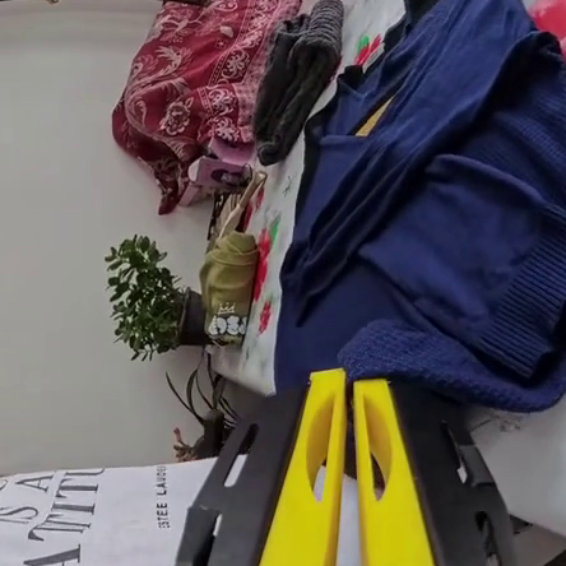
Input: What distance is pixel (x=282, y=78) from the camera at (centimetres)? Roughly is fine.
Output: 98cm
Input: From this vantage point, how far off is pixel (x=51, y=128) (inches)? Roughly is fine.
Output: 77in
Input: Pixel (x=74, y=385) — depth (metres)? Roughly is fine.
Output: 1.82m
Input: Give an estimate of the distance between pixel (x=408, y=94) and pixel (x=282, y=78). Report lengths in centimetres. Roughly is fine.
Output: 61cm
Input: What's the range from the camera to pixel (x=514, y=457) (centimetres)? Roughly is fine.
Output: 21cm
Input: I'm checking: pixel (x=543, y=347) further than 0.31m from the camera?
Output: No
